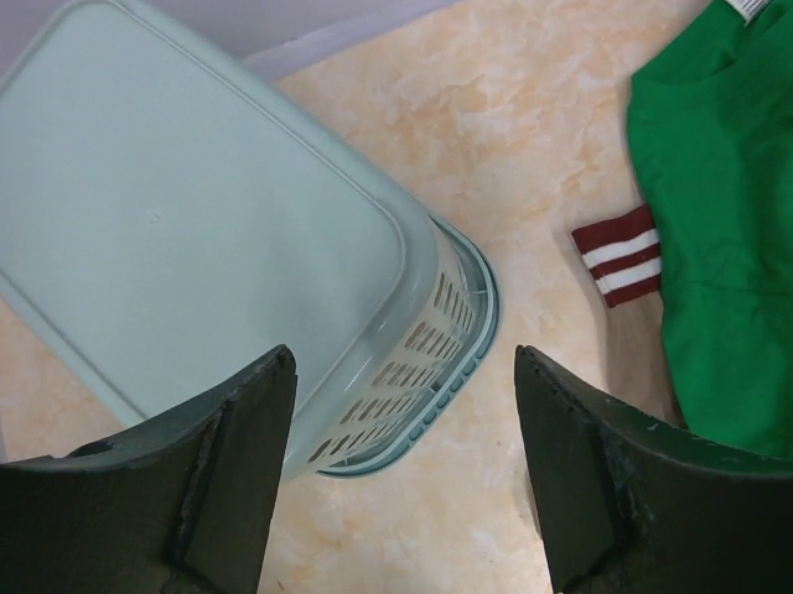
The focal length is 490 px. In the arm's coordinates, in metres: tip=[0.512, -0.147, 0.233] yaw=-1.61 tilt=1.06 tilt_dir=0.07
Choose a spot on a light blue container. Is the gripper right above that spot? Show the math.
Light blue container: pixel (191, 228)
Where the gripper would land: (465, 374)
Error right in the image ≈ -0.101 m
Error up in the image ≈ 0.060 m
Image right, in the arm's axes = (cos(yaw), sin(yaw)) = (cos(-1.61), sin(-1.61)) = (-0.039, -0.999)
Image up, in the arm's axes = (-sin(yaw), cos(yaw)) = (0.999, -0.039)
Move = error right × image right + error up × image up = -0.101 × (-0.039, -0.999) + 0.060 × (0.999, -0.039) = (0.064, 0.099) m
Goal = tip + move = (0.512, -0.147) + (0.064, 0.099) = (0.576, -0.048) m
Length of the move = √(0.064² + 0.099²) = 0.118 m
Lined up (within 0.02 m)? 0.118 ≥ 0.02, so no
